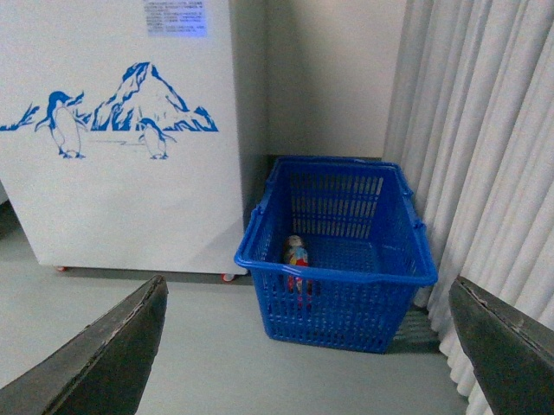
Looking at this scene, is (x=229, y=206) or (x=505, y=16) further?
(x=229, y=206)

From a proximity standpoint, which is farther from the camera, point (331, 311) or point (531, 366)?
point (331, 311)

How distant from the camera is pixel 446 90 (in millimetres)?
643

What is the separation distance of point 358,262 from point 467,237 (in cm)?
35.6

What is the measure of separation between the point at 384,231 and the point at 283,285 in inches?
14.18

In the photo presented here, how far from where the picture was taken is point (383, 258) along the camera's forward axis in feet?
2.840

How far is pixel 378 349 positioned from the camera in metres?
0.709

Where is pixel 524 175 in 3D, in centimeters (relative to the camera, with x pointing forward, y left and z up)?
(44.0, -31.8, 4.6)

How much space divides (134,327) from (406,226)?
0.677 m

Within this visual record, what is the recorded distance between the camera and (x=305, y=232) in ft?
3.342

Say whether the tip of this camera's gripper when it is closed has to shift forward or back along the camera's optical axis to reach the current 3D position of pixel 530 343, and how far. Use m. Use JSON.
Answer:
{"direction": "back", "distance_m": 0.027}

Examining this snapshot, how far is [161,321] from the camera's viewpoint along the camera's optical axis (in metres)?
0.097

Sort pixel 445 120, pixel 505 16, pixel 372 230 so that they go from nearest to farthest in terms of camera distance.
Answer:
pixel 505 16 → pixel 445 120 → pixel 372 230

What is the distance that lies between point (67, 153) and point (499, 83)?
77.2 centimetres

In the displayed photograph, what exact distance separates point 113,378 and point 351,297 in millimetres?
599

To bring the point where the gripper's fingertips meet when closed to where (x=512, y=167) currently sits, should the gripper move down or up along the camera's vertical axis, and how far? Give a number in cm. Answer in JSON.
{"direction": "up", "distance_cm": 8.2}

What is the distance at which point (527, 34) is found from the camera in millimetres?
421

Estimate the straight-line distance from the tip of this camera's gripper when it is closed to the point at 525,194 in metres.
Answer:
0.462

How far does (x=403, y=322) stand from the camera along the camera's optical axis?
0.779 meters

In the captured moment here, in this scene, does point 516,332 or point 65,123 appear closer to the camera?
point 516,332

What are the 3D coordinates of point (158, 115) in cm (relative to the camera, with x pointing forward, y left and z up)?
(64.1, 22.1, 18.0)

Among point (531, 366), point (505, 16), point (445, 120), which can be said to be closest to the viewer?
point (531, 366)

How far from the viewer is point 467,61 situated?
0.550m

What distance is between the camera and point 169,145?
2.224 ft

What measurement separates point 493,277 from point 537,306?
8.3cm

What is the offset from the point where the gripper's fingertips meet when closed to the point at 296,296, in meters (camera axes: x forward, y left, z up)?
(0.563, -0.029, -0.142)

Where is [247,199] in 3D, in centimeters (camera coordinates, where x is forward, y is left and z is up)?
(77.6, 6.8, 2.8)
